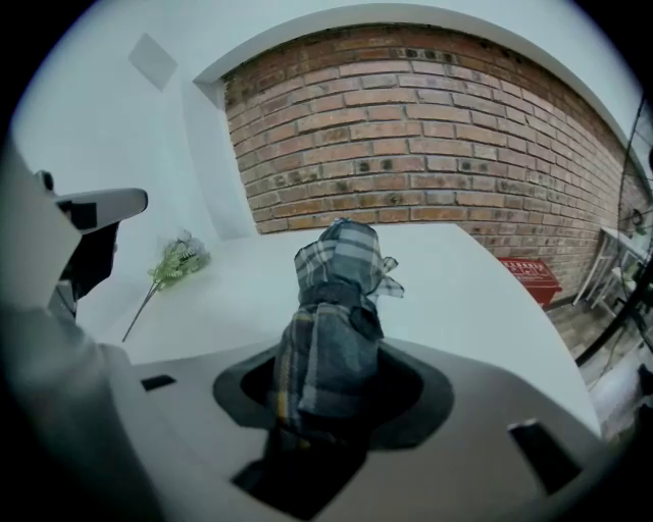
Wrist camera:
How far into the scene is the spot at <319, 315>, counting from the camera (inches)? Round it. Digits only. 3
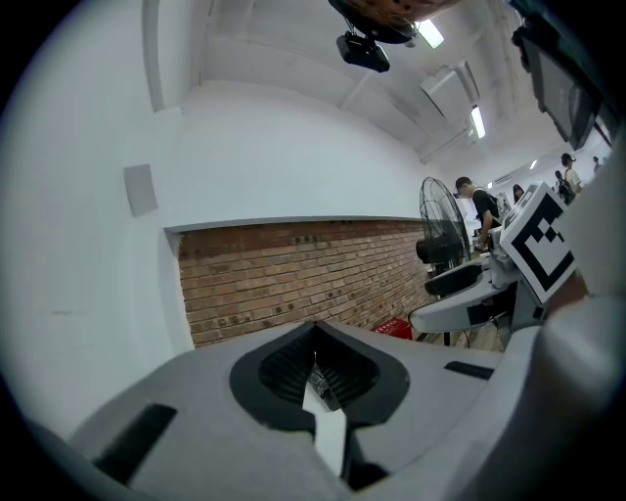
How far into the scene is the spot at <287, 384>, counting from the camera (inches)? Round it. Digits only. 3
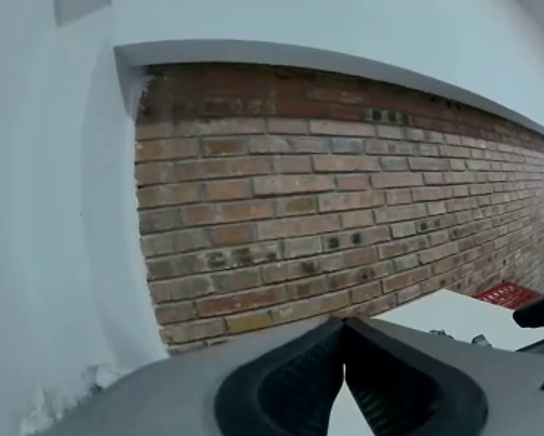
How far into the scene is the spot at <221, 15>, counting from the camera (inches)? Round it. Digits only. 17
